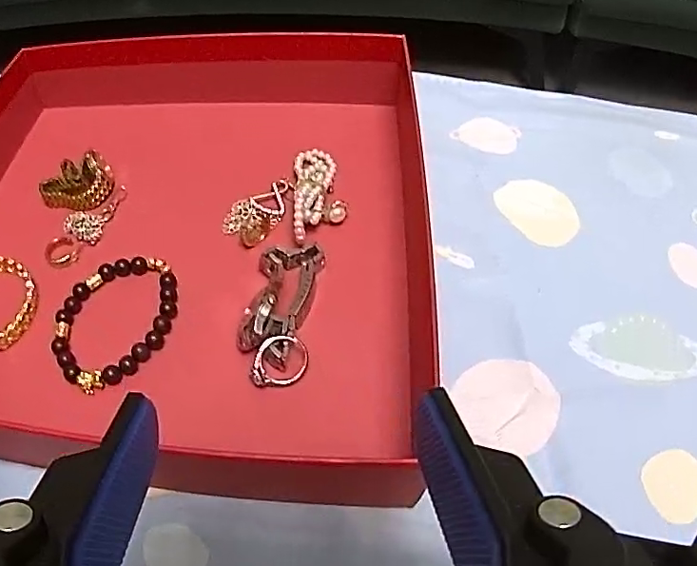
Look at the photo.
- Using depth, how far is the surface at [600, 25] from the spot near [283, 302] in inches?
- ~32.6 inches
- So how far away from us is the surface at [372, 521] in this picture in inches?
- ~7.9 inches
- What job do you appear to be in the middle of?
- I seem to be picking up or sorting pieces of jewelry.
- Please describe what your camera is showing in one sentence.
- A gripper with two dark blue and black fingers is over an open red box holding assorted jewelry, on a pale blue cloth with colorful planet-like shapes.
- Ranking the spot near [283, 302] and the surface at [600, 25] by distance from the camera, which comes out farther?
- the surface at [600, 25]
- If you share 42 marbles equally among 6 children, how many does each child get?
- Each child gets 7 marbles.
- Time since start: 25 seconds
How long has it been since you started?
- 25 seconds
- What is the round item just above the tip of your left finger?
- A dark beaded bracelet
